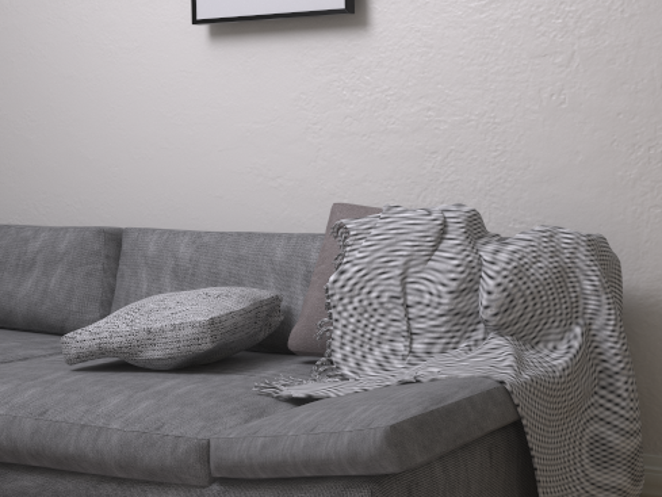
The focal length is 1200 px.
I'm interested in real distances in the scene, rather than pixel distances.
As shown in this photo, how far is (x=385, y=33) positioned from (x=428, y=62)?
0.55 feet

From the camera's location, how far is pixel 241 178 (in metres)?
3.71

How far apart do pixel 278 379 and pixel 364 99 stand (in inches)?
40.2

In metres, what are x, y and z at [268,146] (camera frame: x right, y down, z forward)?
(-0.18, -0.30, 3.64)

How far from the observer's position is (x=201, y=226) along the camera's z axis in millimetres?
3823

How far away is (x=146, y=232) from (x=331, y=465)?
5.23ft

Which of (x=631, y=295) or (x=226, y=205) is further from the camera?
(x=226, y=205)

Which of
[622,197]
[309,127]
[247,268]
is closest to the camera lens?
[622,197]

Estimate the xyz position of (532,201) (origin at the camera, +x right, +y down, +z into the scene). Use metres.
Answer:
(0.53, -0.12, 3.13)

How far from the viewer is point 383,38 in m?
3.37

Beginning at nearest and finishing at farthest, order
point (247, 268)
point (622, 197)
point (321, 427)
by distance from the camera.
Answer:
1. point (321, 427)
2. point (622, 197)
3. point (247, 268)

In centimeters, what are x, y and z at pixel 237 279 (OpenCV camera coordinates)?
(-25, 8, 328)

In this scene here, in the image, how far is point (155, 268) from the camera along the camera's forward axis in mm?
3464

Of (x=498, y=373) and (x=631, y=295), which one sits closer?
(x=498, y=373)

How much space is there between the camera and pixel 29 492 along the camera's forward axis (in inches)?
102

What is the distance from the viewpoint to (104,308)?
11.8 feet

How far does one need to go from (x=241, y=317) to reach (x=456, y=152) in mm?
775

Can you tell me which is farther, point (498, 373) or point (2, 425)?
point (2, 425)

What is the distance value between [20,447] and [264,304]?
711 mm

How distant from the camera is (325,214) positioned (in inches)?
139

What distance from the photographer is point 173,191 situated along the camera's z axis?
388cm

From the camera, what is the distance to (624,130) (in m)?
2.96

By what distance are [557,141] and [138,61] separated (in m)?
1.50
